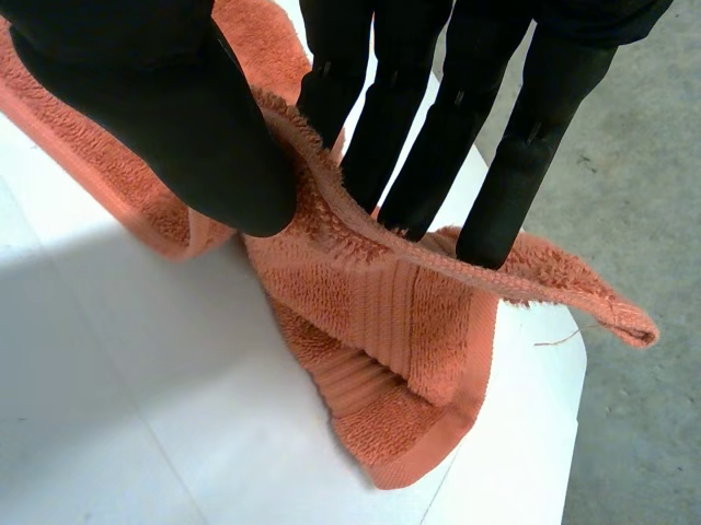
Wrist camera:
I want the one farther from the camera, point 594,108 or the white table at 130,416. Use a full sentence.
=> Between point 594,108 and the white table at 130,416, the more distant from the lens is point 594,108.
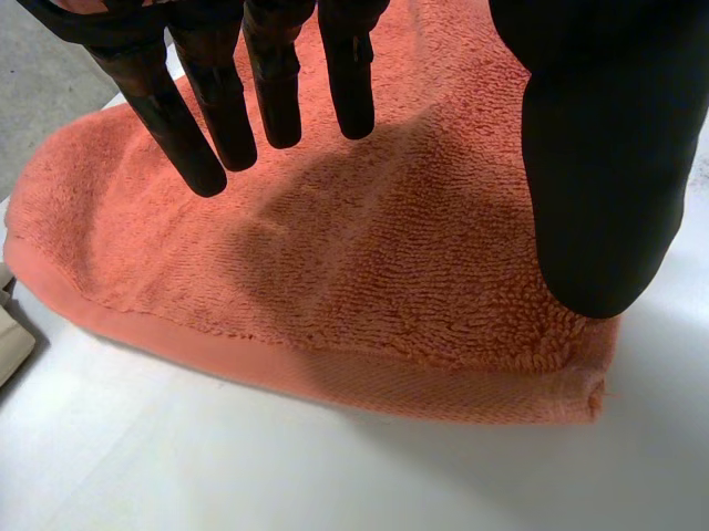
I want the one farther from the camera, point 217,456 or point 7,396. Use a full sentence.
=> Between point 217,456 and point 7,396, the more distant from the lens is point 7,396.
